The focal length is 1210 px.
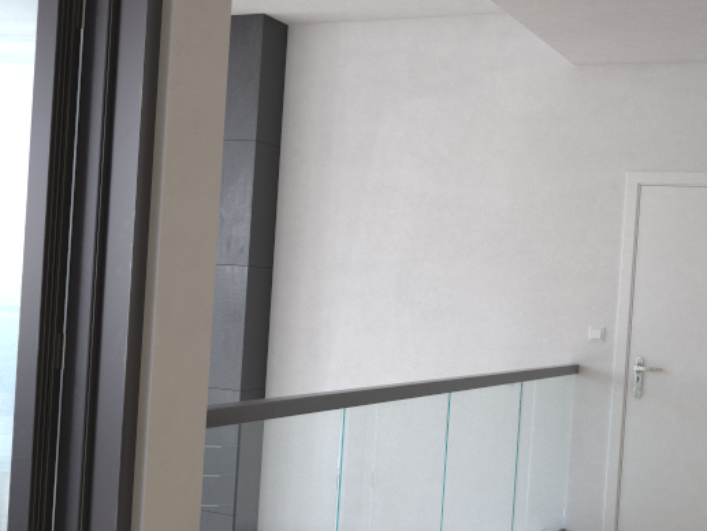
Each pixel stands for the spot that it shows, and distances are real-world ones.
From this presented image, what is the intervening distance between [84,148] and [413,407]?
6.81 feet

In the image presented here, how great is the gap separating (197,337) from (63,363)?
33cm

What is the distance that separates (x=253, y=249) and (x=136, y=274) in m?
4.51

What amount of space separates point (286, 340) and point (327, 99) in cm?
146

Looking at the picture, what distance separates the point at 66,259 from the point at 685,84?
4.55 meters

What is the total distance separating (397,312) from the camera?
7037mm

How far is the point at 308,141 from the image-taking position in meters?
7.31

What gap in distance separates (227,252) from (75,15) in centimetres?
451

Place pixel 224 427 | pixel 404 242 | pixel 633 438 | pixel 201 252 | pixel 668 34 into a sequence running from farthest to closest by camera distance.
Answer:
1. pixel 404 242
2. pixel 633 438
3. pixel 668 34
4. pixel 224 427
5. pixel 201 252

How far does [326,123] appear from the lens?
23.9ft

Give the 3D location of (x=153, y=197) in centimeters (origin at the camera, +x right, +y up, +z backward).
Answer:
(-44, 15, -266)

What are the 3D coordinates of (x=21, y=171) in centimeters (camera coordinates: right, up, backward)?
(-74, 21, -266)

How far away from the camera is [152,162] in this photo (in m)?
2.66

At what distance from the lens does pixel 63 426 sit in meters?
2.66

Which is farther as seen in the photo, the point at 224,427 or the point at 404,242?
the point at 404,242

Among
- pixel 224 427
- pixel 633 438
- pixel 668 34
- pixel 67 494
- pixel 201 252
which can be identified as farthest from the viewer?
pixel 633 438

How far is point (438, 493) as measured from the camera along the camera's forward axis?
4.71 metres

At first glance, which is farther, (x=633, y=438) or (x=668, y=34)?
(x=633, y=438)

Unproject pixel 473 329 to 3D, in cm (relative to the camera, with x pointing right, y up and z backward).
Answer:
(67, -36, -685)

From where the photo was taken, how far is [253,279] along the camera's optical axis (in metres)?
7.15

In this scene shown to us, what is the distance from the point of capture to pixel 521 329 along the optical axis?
674 cm

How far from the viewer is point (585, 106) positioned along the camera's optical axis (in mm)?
6657

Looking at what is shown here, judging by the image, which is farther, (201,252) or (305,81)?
(305,81)
